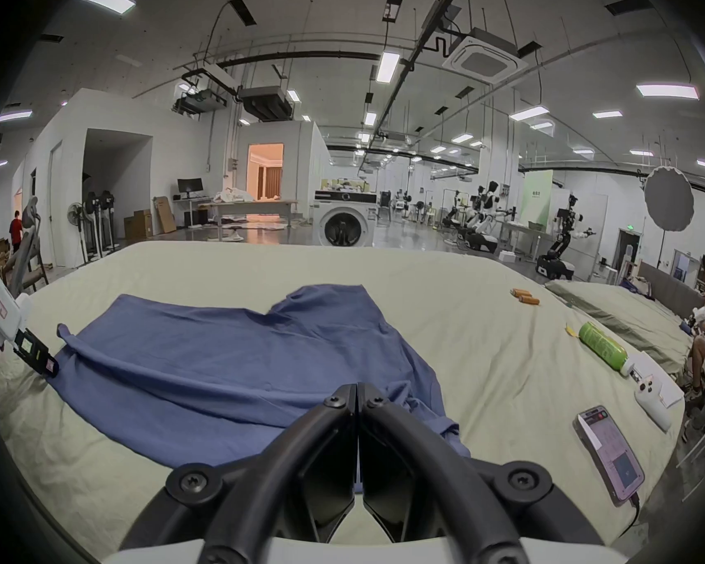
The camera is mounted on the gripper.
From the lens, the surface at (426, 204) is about 7.6 m away.
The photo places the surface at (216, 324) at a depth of 0.4 m.
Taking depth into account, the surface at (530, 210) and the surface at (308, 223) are 5.7 m apart.
